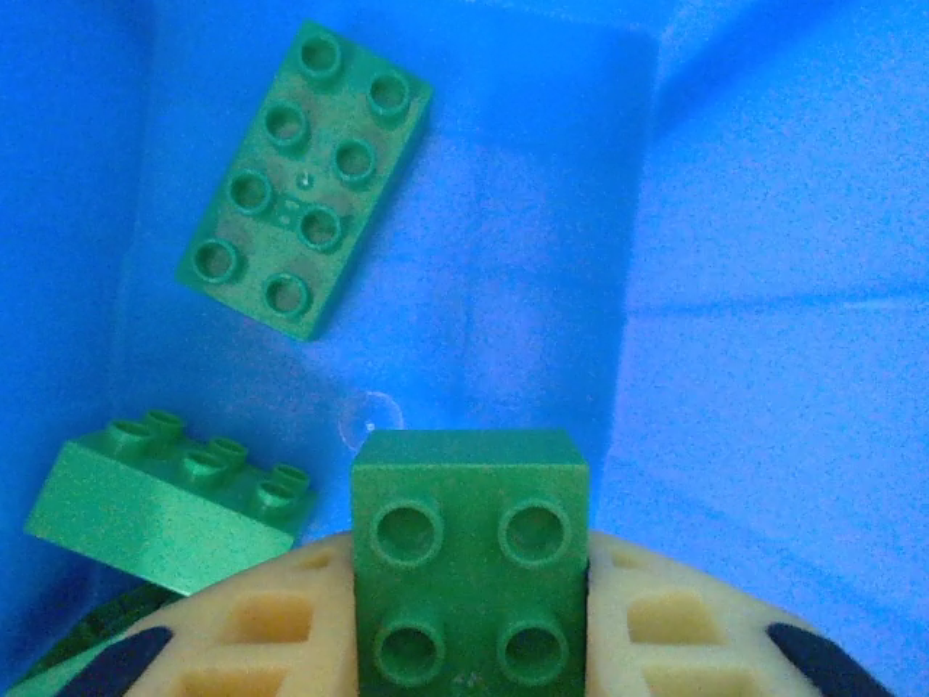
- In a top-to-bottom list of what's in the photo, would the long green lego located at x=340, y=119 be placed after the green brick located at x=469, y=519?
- No.
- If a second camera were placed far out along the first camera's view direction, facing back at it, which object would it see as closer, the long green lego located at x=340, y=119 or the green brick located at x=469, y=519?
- The long green lego.
